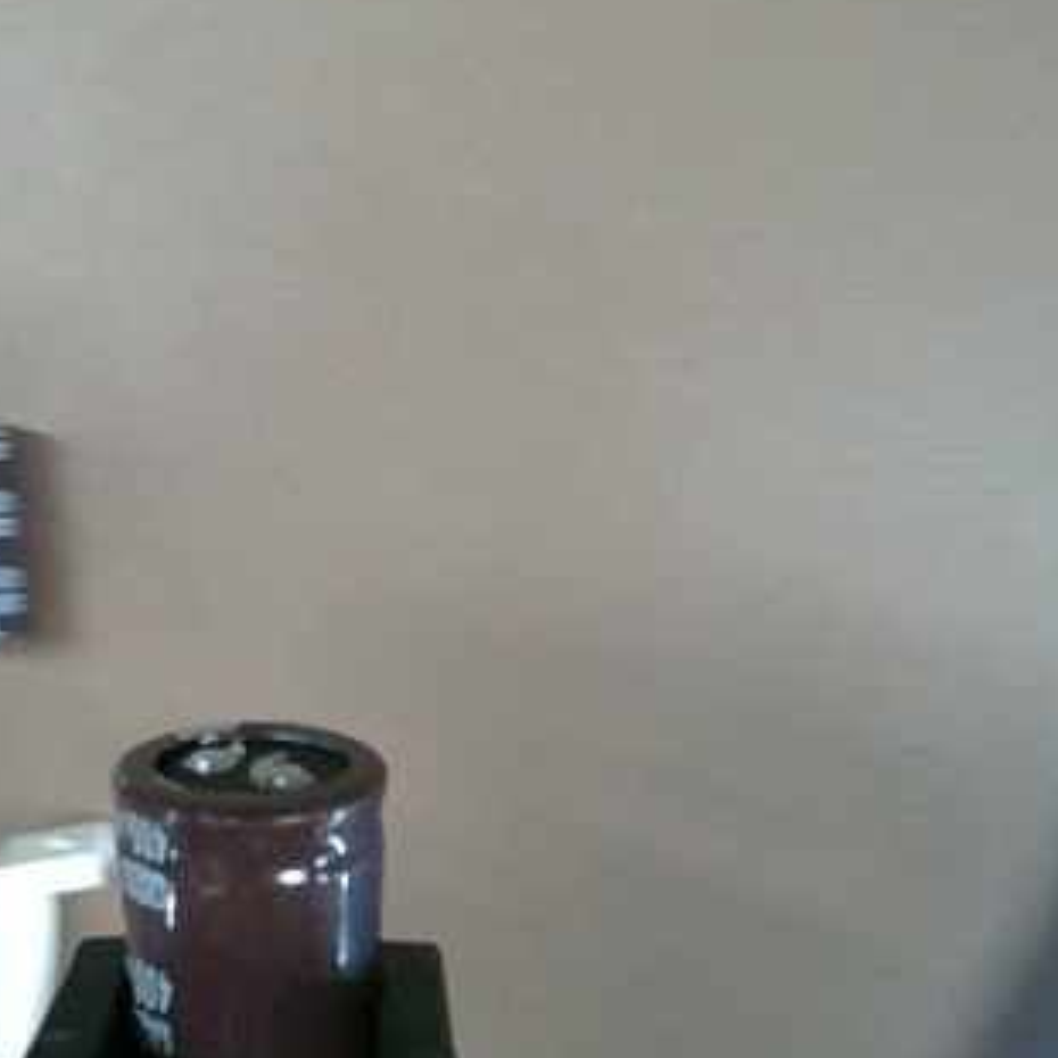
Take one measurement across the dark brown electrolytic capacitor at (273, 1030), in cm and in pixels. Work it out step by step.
Actual size ≈ 2.6 cm
Endpoints: (138, 1030), (377, 1030)
Size in pixels = 377 − 138 = 239 px
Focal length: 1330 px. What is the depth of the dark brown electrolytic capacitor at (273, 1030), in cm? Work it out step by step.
Depth = focal length × actual size / size in pixels = 1330 × 2.6 / 239 = 14.5 cm
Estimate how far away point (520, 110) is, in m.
0.291
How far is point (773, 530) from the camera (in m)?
0.304
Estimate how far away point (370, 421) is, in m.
0.300
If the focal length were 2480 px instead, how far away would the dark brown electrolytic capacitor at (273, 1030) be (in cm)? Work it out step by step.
Depth = focal length × actual size / size in pixels = 2480 × 2.6 / 239 = 27.0 cm
